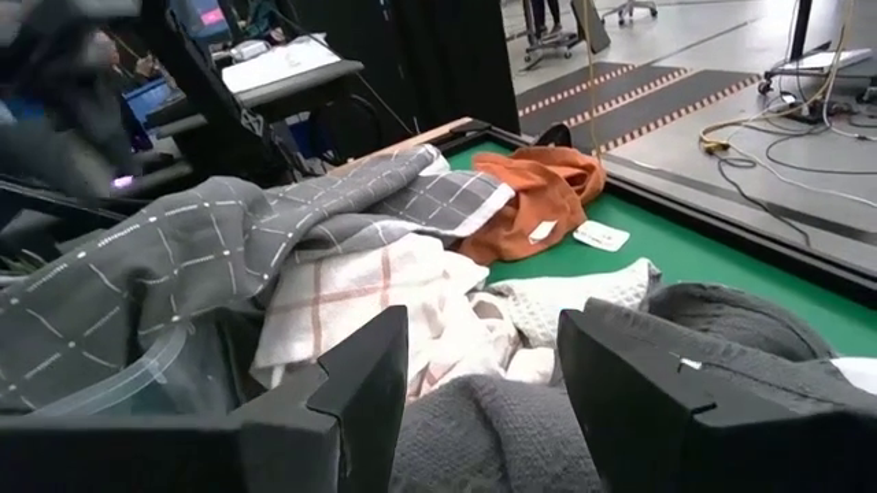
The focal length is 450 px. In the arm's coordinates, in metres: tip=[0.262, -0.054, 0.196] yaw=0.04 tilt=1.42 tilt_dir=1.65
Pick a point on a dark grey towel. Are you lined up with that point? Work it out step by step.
Dark grey towel: pixel (491, 438)
Spot straight below the gripper: (524, 458)
Error right in the picture ≈ -0.012 m
Error up in the picture ≈ 0.023 m
Picture right, in the arm's axes = (cos(yaw), sin(yaw)) = (cos(0.04), sin(0.04)) = (0.999, 0.040)
Picture up, in the arm's axes = (-sin(yaw), cos(yaw)) = (-0.040, 0.999)
Move = error right × picture right + error up × picture up = -0.012 × (0.999, 0.040) + 0.023 × (-0.040, 0.999) = (-0.013, 0.022) m
New position = tip + move = (0.262, -0.054) + (-0.013, 0.022) = (0.249, -0.032) m
Distance to move = √((-0.013)² + 0.022²) = 0.026 m
Lined up (within 0.02 m)? 0.026 ≥ 0.02, so no
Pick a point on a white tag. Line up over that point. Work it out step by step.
White tag: pixel (607, 238)
Spot straight below the gripper: (524, 458)
Error right in the picture ≈ 0.114 m
Error up in the picture ≈ 0.320 m
Picture right, in the arm's axes = (cos(yaw), sin(yaw)) = (cos(0.04), sin(0.04)) = (0.999, 0.040)
Picture up, in the arm's axes = (-sin(yaw), cos(yaw)) = (-0.040, 0.999)
Move = error right × picture right + error up × picture up = 0.114 × (0.999, 0.040) + 0.320 × (-0.040, 0.999) = (0.101, 0.324) m
New position = tip + move = (0.262, -0.054) + (0.101, 0.324) = (0.363, 0.270) m
Distance to move = √(0.101² + 0.324²) = 0.339 m
Lined up before moving (within 0.02 m)? 0.339 ≥ 0.02, so no
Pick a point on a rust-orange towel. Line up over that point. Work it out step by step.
Rust-orange towel: pixel (555, 177)
Spot straight below the gripper: (524, 458)
Error right in the picture ≈ 0.079 m
Error up in the picture ≈ 0.378 m
Picture right, in the arm's axes = (cos(yaw), sin(yaw)) = (cos(0.04), sin(0.04)) = (0.999, 0.040)
Picture up, in the arm's axes = (-sin(yaw), cos(yaw)) = (-0.040, 0.999)
Move = error right × picture right + error up × picture up = 0.079 × (0.999, 0.040) + 0.378 × (-0.040, 0.999) = (0.064, 0.381) m
New position = tip + move = (0.262, -0.054) + (0.064, 0.381) = (0.326, 0.327) m
Distance to move = √(0.064² + 0.381²) = 0.386 m
Lined up before moving (within 0.02 m)? 0.386 ≥ 0.02, so no
